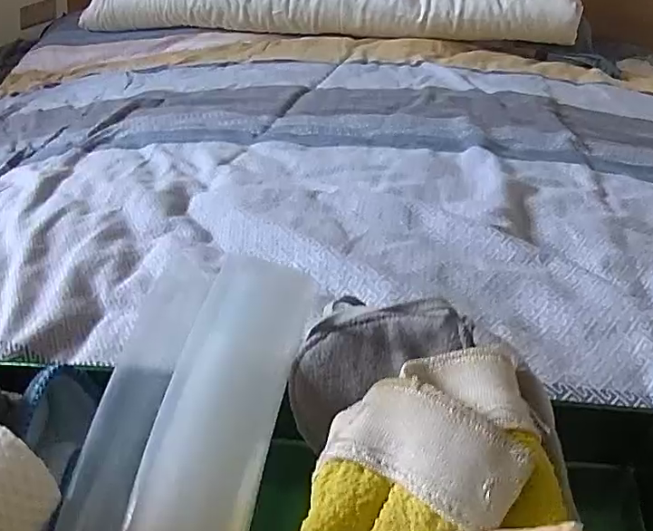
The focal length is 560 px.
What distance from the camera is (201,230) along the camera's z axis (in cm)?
37.6

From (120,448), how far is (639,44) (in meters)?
1.547

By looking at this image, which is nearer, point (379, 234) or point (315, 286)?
point (315, 286)

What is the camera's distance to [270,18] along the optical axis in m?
1.064

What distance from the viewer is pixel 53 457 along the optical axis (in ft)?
0.616

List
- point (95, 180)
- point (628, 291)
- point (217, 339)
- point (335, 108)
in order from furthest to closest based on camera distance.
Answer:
point (335, 108)
point (95, 180)
point (628, 291)
point (217, 339)

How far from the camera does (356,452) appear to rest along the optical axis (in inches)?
5.43

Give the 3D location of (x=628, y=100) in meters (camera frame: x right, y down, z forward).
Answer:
(0.433, -0.283, 0.757)

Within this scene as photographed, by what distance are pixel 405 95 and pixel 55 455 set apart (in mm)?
604

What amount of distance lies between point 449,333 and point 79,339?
0.214 m

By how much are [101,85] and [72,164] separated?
488mm

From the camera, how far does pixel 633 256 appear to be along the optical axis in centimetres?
32.7

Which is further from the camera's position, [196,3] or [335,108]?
[196,3]

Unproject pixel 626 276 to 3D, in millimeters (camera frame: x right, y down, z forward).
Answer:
(179, 0, 308)

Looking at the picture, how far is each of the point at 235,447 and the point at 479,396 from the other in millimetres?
79

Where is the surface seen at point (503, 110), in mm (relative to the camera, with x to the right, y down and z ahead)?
(194, -191, 629)

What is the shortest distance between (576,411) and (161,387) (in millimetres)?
150

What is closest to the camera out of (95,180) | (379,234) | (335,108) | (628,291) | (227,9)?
(628,291)

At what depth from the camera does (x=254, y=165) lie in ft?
1.581

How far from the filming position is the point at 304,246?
33.2cm

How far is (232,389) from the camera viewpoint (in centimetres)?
18.9

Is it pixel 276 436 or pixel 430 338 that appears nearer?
pixel 430 338

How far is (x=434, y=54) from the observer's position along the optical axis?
96.4cm
